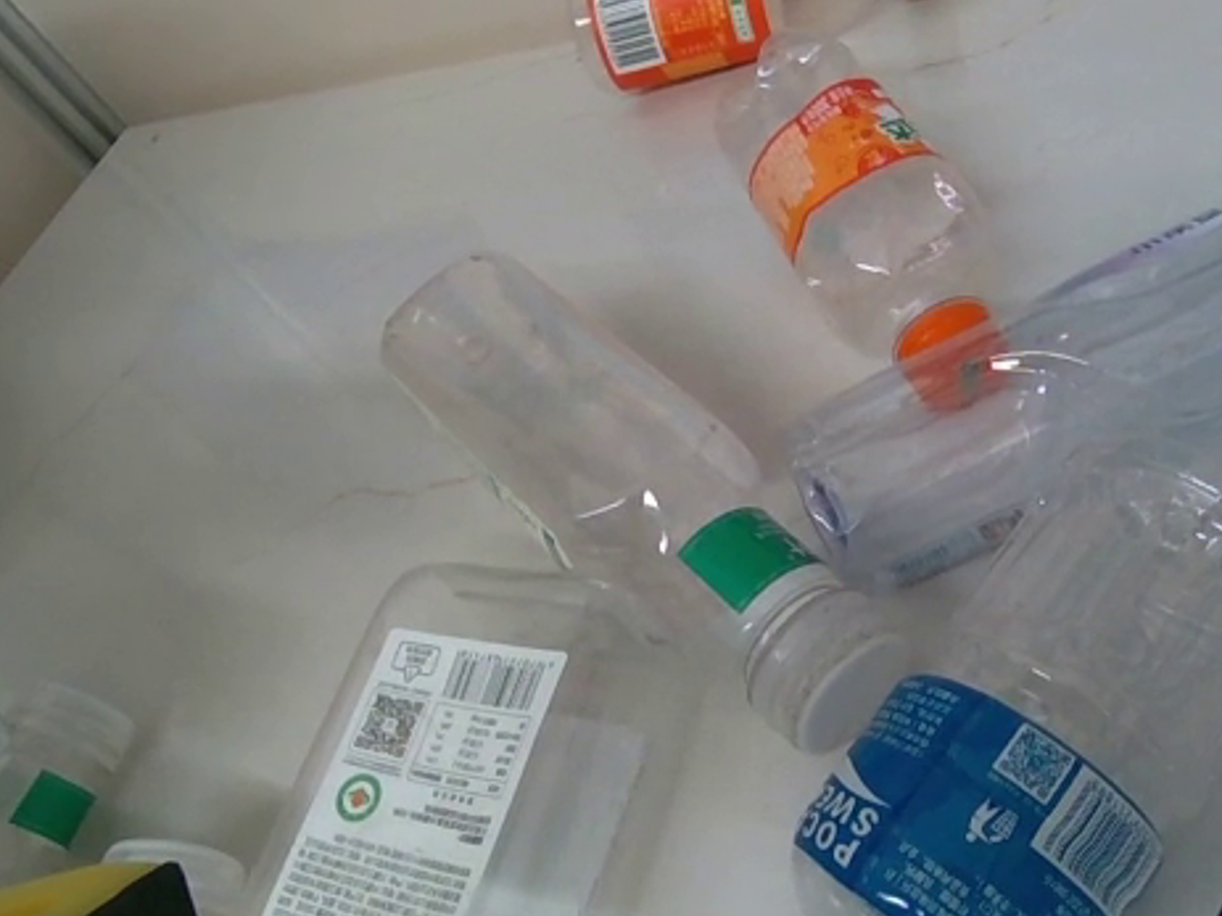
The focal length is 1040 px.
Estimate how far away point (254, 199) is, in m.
0.594
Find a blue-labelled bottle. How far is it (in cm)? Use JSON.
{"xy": [983, 840], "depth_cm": 19.0}
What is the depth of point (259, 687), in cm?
37.6
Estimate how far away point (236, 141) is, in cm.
65.1
